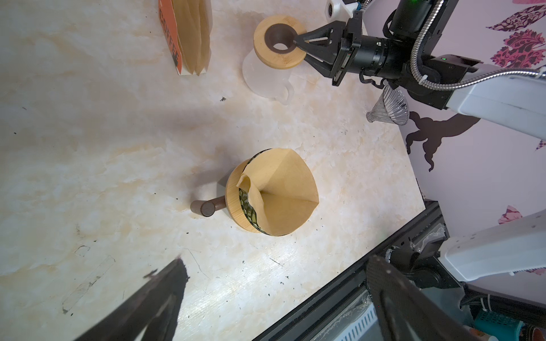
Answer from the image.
Prompt: Estimate how far from the lens point (209, 57) is.
Response: It's 362 mm away.

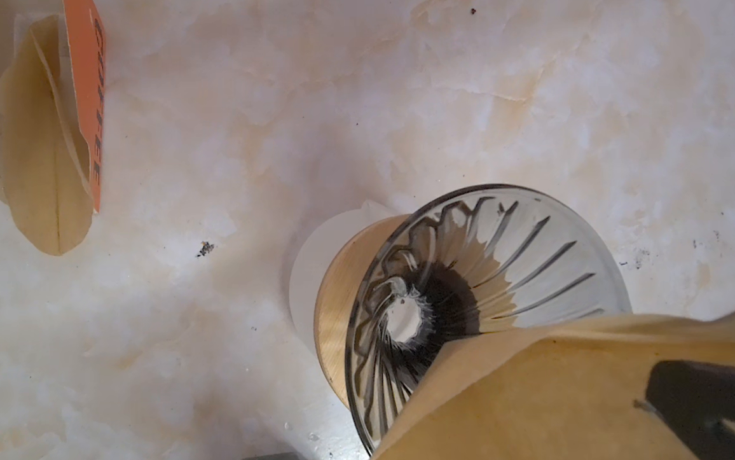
Prompt: Estimate how far from the lens point (290, 375) is.
Response: It's 283 mm away.

